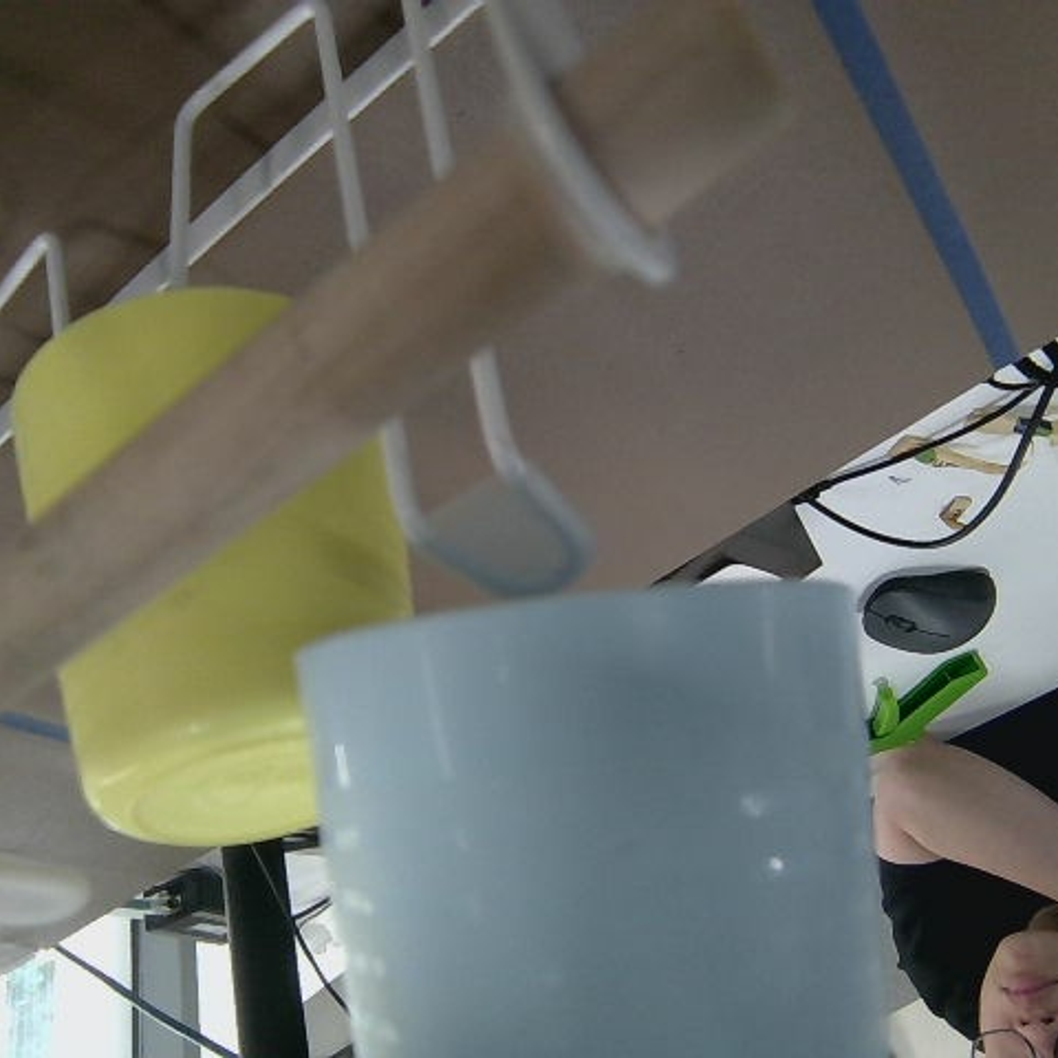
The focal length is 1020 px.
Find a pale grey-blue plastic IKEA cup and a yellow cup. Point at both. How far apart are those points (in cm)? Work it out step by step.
Pale grey-blue plastic IKEA cup: pixel (594, 799), depth ≈ 9.4 cm
Yellow cup: pixel (190, 739), depth ≈ 15.4 cm
Offset in the image plane ≈ 5.8 cm
Depth offset = 15.4 − 9.4 = 6.0 cm
Total distance = √(offset in the image plane² + depth offset²) = √(5.8² + 6.0²) = 8.3 cm
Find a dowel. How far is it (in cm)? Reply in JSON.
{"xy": [666, 104], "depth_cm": 7.3}
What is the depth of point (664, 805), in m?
0.10
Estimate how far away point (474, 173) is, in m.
0.08
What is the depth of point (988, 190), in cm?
32.0
